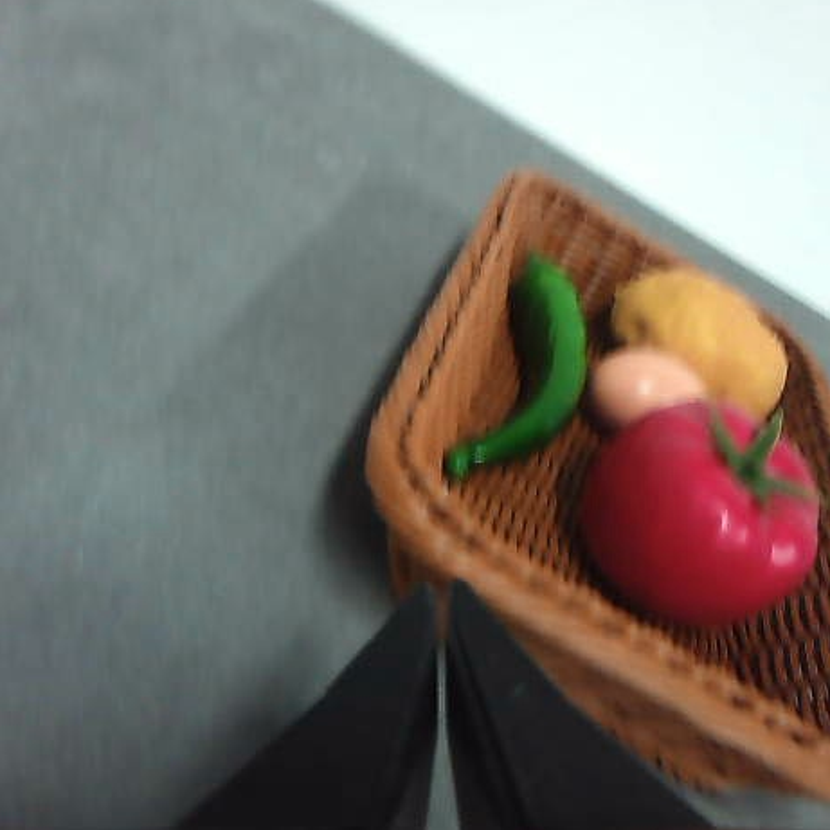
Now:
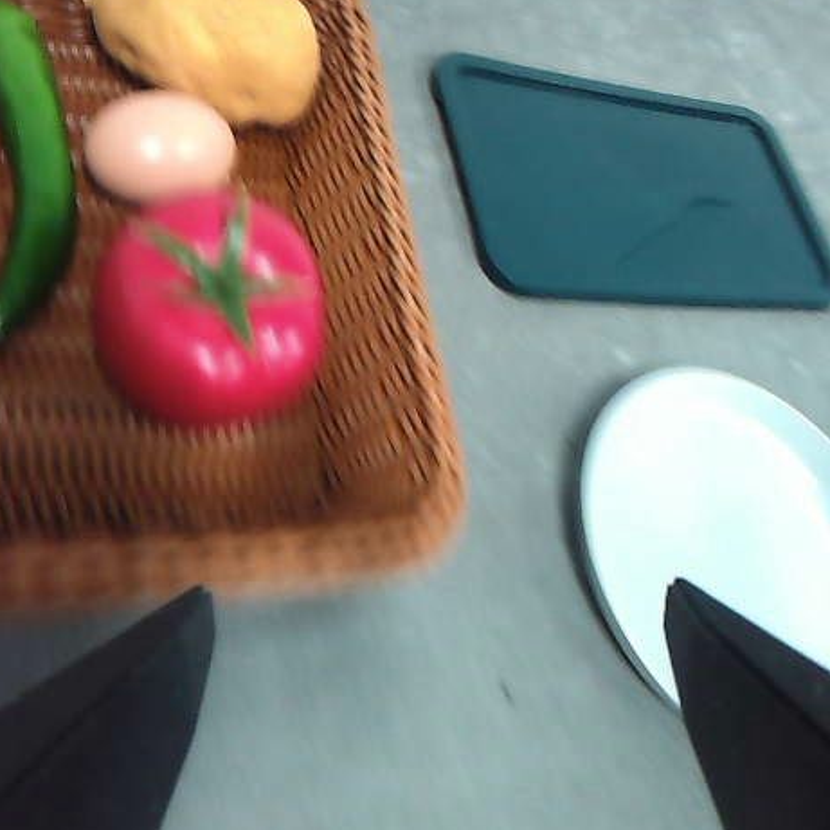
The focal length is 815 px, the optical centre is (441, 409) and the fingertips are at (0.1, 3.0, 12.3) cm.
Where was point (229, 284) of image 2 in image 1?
[754, 468]
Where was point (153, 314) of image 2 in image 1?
[681, 465]
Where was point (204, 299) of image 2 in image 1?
[729, 472]
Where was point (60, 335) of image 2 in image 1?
[529, 487]
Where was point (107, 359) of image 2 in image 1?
[572, 518]
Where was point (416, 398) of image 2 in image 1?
out of view
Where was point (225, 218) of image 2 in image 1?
[751, 427]
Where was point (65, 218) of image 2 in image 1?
[570, 408]
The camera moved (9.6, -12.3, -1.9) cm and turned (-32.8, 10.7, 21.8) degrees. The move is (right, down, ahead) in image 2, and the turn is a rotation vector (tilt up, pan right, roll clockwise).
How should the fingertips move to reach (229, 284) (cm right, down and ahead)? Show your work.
Match in image 1: (754, 468)
Lens distortion: small
Corrected for the turn = (754, 468) rotated by (32.8, -10.7, -21.8) degrees = (529, -129)
Shift in y = -129 - 284 = -413 px
Pixels from centre = -129 - 409 = -538 px
Depth = (focal length · move down - pixels from centre · move ahead) / shift = (815 · (-12.3) - (-538) · (-1.9)) / (-413) = (-10024.5 - 1022.2) / (-413) = -11046.7 / (-413) = 26.7 cm
Right of the camera = (x - centre x) · depth / focal length = (229 - 441) · 26.7 / 815 = -6.9 cm
Down from the camera = (y - centre y) · depth / focal length = (284 - 409) · 26.7 / 815 = -4.1 cm
From the fingertips = (right, down, depth) - fingertips = (-6.9, -4.1, 26.7) - (0.1, 3.0, 12.3) = (-7.0, -7.1, 14.4) cm
Would the fingertips close on that exact spot? no
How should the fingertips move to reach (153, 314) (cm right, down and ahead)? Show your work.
Match in image 1: (681, 465)
Lens distortion: small
Corrected for the turn = (681, 465) rotated by (32.8, -10.7, -21.8) degrees = (454, -103)
Shift in y = -103 - 314 = -417 px
Pixels from centre = -103 - 409 = -512 px
Depth = (focal length · move down - pixels from centre · move ahead) / shift = (815 · (-12.3) - (-512) · (-1.9)) / (-417) = (-10024.5 - 972.8) / (-417) = -10997.3 / (-417) = 26.4 cm
Right of the camera = (x - centre x) · depth / focal length = (153 - 441) · 26.4 / 815 = -9.3 cm
Down from the camera = (y - centre y) · depth / focal length = (314 - 409) · 26.4 / 815 = -3.1 cm
From the fingertips = (right, down, depth) - fingertips = (-9.3, -3.1, 26.4) - (0.1, 3.0, 12.3) = (-9.4, -6.1, 14.1) cm
Would the fingertips close on that exact spot? no
